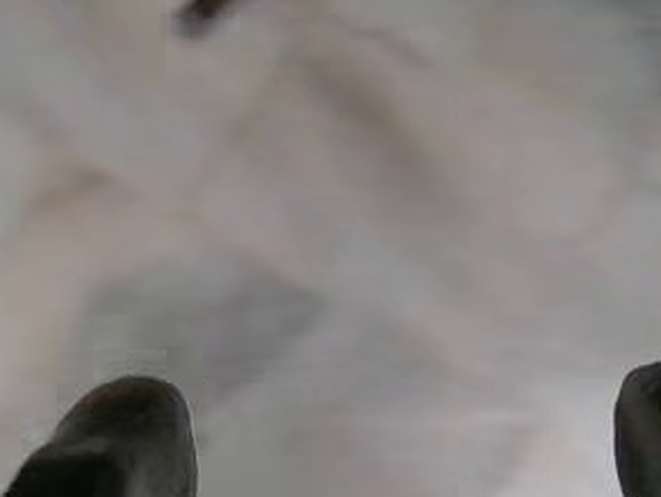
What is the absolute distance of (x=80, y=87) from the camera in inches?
31.34

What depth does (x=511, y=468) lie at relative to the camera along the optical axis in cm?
60.0

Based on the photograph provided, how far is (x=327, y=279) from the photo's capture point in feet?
2.245

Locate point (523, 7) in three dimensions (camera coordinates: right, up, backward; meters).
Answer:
(0.158, 0.195, -0.782)

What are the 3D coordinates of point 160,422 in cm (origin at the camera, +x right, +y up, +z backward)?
(-1.6, -1.7, -8.7)

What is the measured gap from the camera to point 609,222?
2.227 ft

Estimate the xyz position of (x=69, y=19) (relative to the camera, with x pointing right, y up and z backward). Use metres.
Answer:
(-0.226, 0.196, -0.813)

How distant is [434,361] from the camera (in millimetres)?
638

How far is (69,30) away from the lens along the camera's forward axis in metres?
0.810

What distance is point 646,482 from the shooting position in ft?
0.317

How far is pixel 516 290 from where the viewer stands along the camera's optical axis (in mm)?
654

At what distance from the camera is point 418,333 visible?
0.649m
